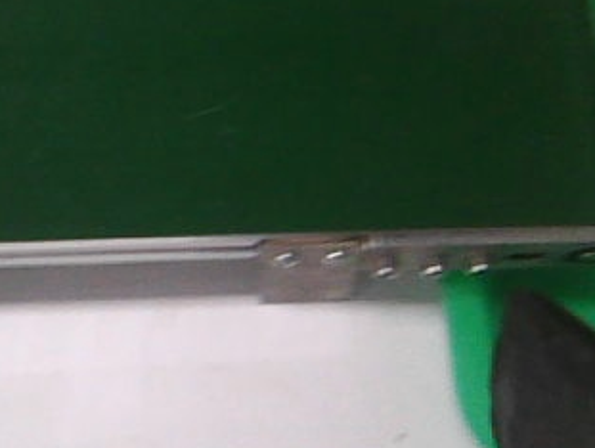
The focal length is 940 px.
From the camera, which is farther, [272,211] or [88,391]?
[88,391]

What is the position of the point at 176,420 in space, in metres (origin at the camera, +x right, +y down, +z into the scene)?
(-0.043, 0.069, 0.342)

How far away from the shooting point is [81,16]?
1.022 ft

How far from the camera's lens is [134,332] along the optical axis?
0.35m

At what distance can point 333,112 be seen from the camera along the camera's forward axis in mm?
304

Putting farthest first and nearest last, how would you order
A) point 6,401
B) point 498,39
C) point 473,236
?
point 6,401
point 498,39
point 473,236

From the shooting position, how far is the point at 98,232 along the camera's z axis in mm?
290

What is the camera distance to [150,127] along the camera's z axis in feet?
0.99

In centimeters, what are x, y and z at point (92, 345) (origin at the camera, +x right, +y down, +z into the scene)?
(-7.5, 4.5, 34.8)

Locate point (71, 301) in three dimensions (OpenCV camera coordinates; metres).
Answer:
(-0.084, 0.029, 0.352)

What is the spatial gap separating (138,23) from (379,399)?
15.6cm

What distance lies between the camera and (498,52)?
313 mm

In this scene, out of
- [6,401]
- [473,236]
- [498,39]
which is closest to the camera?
[473,236]

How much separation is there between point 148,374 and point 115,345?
16 mm

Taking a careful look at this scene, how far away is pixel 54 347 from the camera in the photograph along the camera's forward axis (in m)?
0.35

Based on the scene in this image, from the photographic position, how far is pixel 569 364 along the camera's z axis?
97 mm

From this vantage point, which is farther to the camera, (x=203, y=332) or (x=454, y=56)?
(x=203, y=332)

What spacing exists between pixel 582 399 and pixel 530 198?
210mm

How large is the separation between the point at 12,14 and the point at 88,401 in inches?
5.52

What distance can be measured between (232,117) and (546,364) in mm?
213

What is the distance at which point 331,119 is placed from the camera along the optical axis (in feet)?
0.99

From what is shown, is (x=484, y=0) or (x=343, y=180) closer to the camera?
(x=343, y=180)
